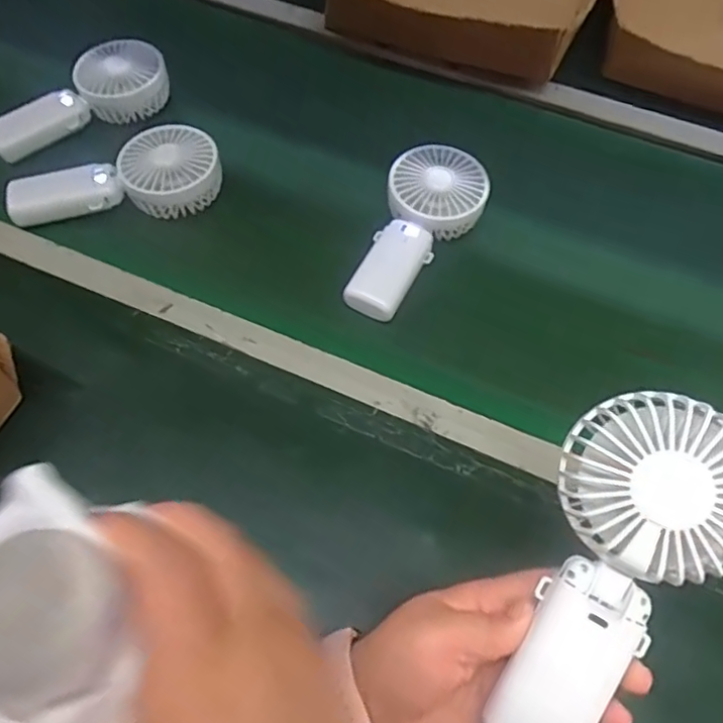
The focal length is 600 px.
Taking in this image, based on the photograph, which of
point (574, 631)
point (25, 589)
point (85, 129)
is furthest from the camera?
point (85, 129)

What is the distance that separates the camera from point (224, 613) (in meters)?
0.185

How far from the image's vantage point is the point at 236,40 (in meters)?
0.764

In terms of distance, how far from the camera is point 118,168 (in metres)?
0.532

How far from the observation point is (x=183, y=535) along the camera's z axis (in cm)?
20.3

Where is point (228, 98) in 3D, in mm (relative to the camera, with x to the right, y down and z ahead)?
(-155, -306, 686)

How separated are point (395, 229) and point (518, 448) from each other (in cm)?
21.0

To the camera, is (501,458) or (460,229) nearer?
(501,458)

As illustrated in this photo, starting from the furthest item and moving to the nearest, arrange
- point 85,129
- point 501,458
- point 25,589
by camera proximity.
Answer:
point 85,129 → point 501,458 → point 25,589

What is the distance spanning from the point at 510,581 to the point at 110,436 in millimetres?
265

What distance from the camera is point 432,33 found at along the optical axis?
0.683 meters

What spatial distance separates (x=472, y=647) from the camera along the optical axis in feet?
0.976

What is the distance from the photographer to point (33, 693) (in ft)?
0.515

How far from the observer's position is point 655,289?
57.0cm

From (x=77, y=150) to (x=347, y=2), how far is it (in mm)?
344

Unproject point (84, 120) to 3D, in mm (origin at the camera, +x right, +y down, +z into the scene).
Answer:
(-274, -238, 581)

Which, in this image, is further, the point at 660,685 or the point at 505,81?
the point at 505,81

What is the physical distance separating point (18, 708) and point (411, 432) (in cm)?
31.5

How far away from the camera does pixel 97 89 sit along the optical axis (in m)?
0.589

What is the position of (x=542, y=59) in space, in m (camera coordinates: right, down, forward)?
(0.192, -0.322, 0.635)

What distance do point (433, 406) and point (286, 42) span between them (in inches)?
21.39

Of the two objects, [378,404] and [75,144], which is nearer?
[378,404]

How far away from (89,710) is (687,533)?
0.793ft
